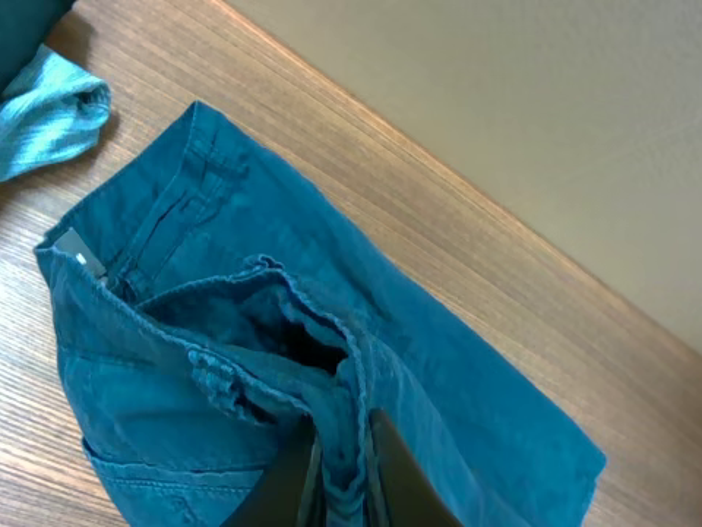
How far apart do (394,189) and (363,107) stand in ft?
0.284

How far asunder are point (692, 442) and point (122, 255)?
649 mm

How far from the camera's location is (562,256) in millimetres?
543

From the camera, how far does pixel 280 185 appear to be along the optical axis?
1.161ft

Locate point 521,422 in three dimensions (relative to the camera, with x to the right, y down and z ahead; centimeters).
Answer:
(15.0, 14.0, 41.6)

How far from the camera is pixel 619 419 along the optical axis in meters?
0.507

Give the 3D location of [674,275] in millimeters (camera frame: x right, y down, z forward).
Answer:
(354, 14, 514)

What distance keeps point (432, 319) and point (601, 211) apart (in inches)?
8.65

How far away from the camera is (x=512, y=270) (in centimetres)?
49.3

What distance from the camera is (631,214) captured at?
0.461 meters

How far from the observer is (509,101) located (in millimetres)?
400

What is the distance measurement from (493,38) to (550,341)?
300 millimetres

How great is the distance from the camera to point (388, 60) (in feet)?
1.337

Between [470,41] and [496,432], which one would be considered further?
[496,432]

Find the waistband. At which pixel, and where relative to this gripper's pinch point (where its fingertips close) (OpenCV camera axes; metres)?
[138, 264], offset (-0.129, -0.034, 0.195)

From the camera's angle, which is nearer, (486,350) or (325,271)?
(325,271)

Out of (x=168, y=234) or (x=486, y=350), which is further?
(x=486, y=350)

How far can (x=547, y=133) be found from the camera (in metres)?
0.414
